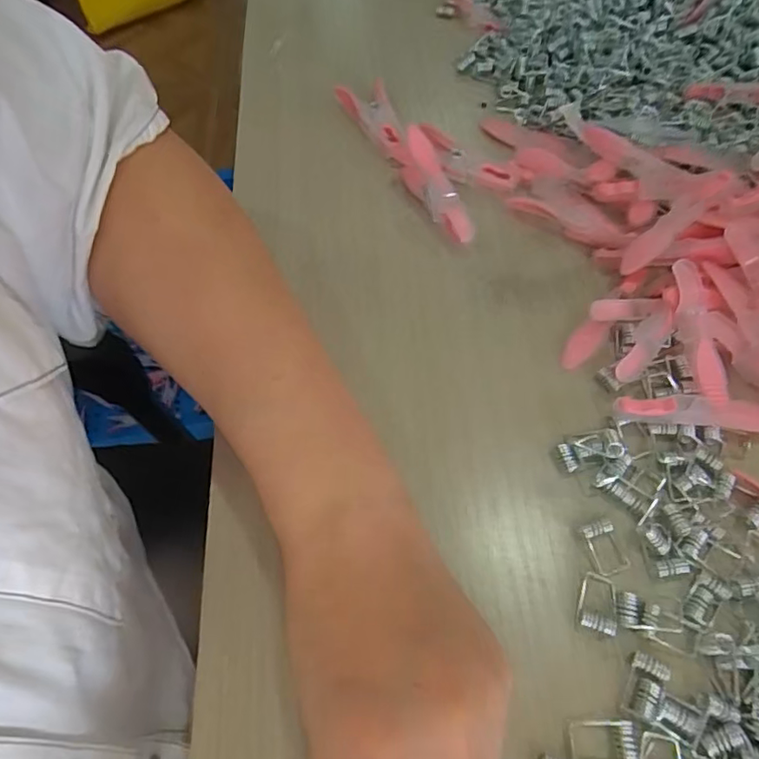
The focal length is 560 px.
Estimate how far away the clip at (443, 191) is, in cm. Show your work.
Opposite edges: (406, 126), (464, 244)
True span ≈ 7.9 cm
Span in pixels = √((464 - 406)² + (244 - 126)²) = 131 px
Depth = focal length × true span / span in pixels = 560 × 7.9 / 131 = 33.8 cm
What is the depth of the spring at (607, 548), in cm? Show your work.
Opposite edges: (592, 521), (616, 574)
True span ≈ 2.5 cm
Span in pixels = √((616 - 592)² + (574 - 521)²) = 58 px
Depth = focal length × true span / span in pixels = 560 × 2.5 / 58 = 24.1 cm
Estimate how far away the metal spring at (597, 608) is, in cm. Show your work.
Opposite edges: (597, 573), (597, 633)
True span ≈ 2.4 cm
Span in pixels = 633 - 573 = 60 px
Depth = focal length × true span / span in pixels = 560 × 2.4 / 60 = 22.4 cm
